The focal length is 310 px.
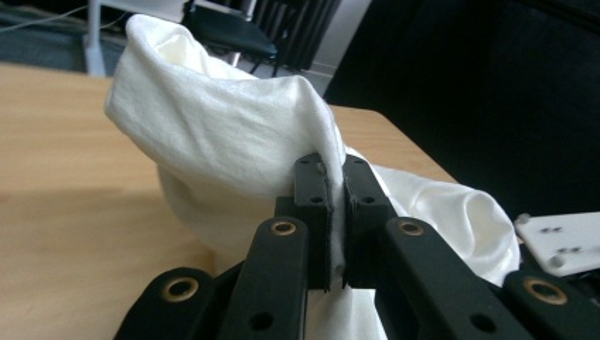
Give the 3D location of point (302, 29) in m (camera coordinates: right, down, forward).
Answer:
(0.015, -1.122, 2.434)

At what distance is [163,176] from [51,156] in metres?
0.182

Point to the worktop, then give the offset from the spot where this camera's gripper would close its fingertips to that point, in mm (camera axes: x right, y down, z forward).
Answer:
[64, 176], offset (-204, 3, 139)

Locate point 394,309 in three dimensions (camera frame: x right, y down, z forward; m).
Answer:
(0.022, 0.032, 0.070)

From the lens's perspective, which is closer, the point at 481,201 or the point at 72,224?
the point at 481,201

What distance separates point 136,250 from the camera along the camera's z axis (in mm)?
228

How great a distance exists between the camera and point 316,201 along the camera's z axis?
0.275 ft

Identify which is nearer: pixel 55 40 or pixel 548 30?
pixel 548 30

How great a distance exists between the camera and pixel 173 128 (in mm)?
114

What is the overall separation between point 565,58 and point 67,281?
1238mm

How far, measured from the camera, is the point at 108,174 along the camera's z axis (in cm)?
26.9

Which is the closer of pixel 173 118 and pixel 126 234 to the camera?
pixel 173 118

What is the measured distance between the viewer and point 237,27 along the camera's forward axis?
1366mm

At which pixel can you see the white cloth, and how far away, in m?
(225, 133), 0.114 m

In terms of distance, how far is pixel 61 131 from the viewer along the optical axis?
286mm

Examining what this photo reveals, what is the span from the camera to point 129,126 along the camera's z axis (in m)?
0.115

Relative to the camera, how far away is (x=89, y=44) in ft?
4.980

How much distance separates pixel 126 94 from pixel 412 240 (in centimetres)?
11.0

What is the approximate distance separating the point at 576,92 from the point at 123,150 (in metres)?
1.158
